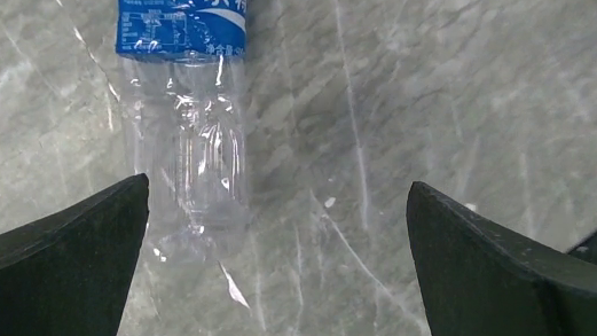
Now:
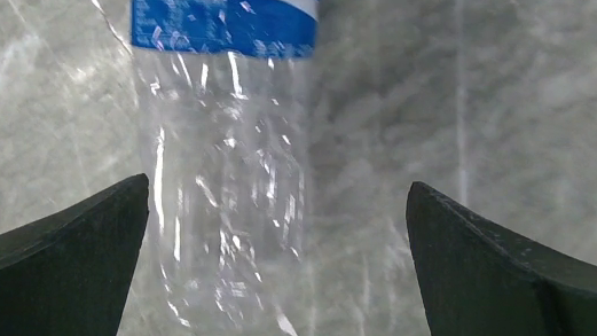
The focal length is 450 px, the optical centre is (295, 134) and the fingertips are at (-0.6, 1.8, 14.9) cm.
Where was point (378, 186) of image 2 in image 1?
[299, 165]
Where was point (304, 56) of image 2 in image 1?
[239, 56]
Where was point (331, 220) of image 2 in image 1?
[266, 195]
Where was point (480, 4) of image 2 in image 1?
[354, 31]
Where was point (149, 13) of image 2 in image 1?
[132, 28]
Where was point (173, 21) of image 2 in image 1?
[149, 33]
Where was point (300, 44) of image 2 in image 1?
[236, 46]
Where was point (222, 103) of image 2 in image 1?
[183, 94]
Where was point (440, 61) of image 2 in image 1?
[332, 69]
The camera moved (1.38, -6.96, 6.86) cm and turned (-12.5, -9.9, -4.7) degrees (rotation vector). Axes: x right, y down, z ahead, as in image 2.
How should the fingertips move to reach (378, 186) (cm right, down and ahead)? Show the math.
Match in image 1: (299, 165)
Lens distortion: small
With the camera's turn undone = (299, 165) rotated by (12.5, 9.9, 4.7) degrees = (380, 69)
Shift in y = 69 - 186 = -117 px
Pixels from centre = 69 - 134 = -65 px
Depth = (focal length * move down - pixels from centre * move ahead) / shift = (450 * (-6.96) - (-65) * 6.86) / (-117) = (-3132 - (-445.9)) / (-117) = -2686.1 / (-117) = 23.0 cm
Right of the camera = (x - centre x) * depth / focal length = (378 - 295) * 23.0 / 450 = 4.2 cm
Down from the camera = (y - centre y) * depth / focal length = (186 - 134) * 23.0 / 450 = 2.7 cm
Offset = (right, down, depth) - fingertips = (4.2, 2.7, 23.0) - (-0.6, 1.8, 14.9) = (4.8, 0.9, 8.1) cm
Would the fingertips close on that exact spot? no
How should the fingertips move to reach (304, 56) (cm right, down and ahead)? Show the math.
Match in image 1: (239, 56)
Lens distortion: small
With the camera's turn undone = (239, 56) rotated by (12.5, 9.9, 4.7) degrees = (327, -52)
Shift in y = -52 - 56 = -108 px
Pixels from centre = -52 - 134 = -186 px
Depth = (focal length * move down - pixels from centre * move ahead) / shift = (450 * (-6.96) - (-186) * 6.86) / (-108) = (-3132 - (-1275.96)) / (-108) = -1856.04 / (-108) = 17.2 cm
Right of the camera = (x - centre x) * depth / focal length = (304 - 295) * 17.2 / 450 = 0.3 cm
Down from the camera = (y - centre y) * depth / focal length = (56 - 134) * 17.2 / 450 = -3.0 cm
Offset = (right, down, depth) - fingertips = (0.3, -3.0, 17.2) - (-0.6, 1.8, 14.9) = (0.9, -4.8, 2.3) cm
Would the fingertips close on that exact spot? no
